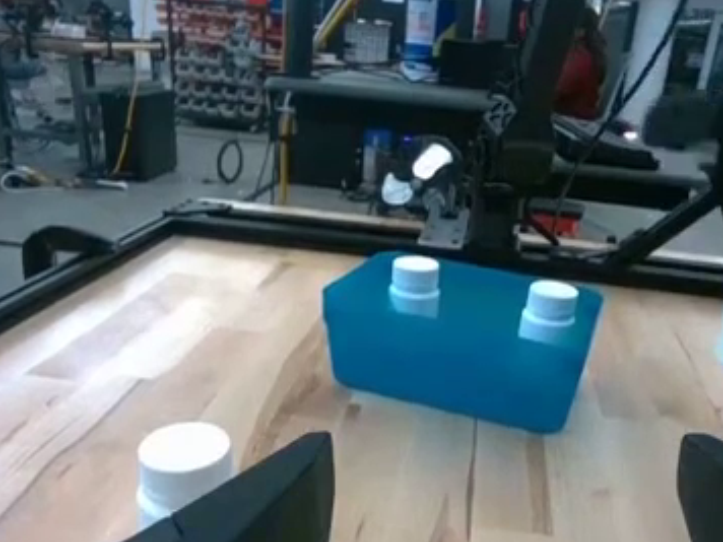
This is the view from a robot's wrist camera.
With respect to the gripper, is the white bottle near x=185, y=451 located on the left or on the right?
left
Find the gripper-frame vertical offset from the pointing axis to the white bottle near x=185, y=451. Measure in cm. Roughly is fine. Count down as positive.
8
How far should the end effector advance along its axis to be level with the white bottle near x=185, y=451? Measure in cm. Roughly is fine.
16
